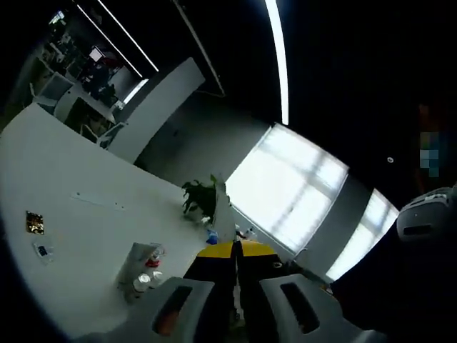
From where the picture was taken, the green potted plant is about 103.7 cm away.
